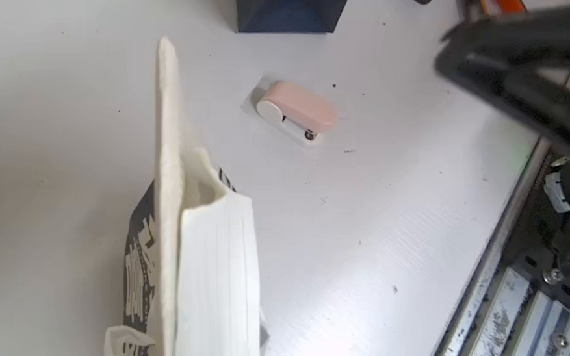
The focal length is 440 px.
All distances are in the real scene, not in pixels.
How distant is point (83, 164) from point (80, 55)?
10.1 centimetres

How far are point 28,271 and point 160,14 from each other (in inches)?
10.03

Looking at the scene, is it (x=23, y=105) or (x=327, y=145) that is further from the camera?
(x=327, y=145)

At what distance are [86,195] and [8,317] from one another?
4.11 inches

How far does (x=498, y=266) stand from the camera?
0.449 m

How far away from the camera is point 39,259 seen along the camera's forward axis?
306 millimetres

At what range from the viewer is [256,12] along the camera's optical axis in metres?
0.407

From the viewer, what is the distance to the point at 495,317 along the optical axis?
0.429 metres

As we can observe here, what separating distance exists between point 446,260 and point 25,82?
1.305 feet

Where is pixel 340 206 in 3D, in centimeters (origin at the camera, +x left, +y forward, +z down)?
(-4.2, 41.2, 2.3)

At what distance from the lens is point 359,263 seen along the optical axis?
401 millimetres

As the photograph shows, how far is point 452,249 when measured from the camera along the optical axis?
1.433 ft

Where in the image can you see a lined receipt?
(219, 294)

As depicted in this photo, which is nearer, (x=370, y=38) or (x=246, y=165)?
(x=246, y=165)

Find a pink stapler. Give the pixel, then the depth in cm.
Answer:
[295, 112], 40.5 cm

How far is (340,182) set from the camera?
1.374 feet

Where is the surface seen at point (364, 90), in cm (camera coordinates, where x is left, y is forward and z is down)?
(-7.0, 45.9, -8.1)

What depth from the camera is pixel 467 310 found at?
16.61 inches

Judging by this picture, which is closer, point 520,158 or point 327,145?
point 327,145
